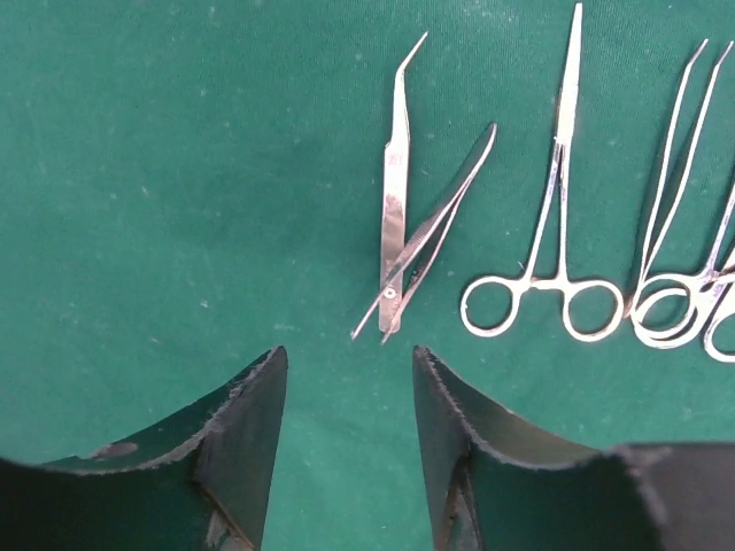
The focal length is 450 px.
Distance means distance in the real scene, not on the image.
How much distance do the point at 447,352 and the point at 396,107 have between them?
0.106 m

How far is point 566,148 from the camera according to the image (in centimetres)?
16.1

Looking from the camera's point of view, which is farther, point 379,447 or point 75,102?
point 379,447

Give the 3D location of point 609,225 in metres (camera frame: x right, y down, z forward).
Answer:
(0.090, -0.021, 0.171)

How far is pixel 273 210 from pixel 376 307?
59 millimetres

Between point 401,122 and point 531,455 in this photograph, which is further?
point 401,122

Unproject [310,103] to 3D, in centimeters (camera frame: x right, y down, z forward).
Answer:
(-2.4, -6.5, 16.5)

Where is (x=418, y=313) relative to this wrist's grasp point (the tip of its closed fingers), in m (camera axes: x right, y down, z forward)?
(0.027, -0.009, 0.047)

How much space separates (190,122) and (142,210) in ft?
0.147

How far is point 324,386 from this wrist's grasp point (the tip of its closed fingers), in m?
0.074

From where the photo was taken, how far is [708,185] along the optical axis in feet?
0.529

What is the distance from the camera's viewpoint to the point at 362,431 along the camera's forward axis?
0.224 m

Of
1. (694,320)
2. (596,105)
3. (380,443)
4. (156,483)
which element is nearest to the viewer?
(156,483)

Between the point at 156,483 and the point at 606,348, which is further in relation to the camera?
the point at 606,348

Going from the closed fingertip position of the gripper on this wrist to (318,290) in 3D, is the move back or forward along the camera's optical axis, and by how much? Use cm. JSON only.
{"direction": "forward", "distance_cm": 4.7}

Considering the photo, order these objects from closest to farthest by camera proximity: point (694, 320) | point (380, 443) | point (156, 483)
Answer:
point (156, 483) < point (694, 320) < point (380, 443)

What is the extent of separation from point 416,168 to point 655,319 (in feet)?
0.385

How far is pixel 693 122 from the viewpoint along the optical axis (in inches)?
6.06

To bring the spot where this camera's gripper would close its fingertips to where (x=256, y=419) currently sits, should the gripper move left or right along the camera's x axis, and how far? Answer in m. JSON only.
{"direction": "left", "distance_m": 0.019}

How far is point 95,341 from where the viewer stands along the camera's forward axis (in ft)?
0.720

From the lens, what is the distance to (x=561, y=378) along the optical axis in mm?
200

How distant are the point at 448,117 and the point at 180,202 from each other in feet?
0.373

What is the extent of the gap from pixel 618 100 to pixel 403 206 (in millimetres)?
83

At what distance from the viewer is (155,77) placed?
0.550 feet

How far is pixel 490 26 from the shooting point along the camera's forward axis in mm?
149

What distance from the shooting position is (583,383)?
20.0 cm

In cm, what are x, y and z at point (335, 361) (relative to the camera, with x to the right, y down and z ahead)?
(-1.8, 3.8, 20.9)
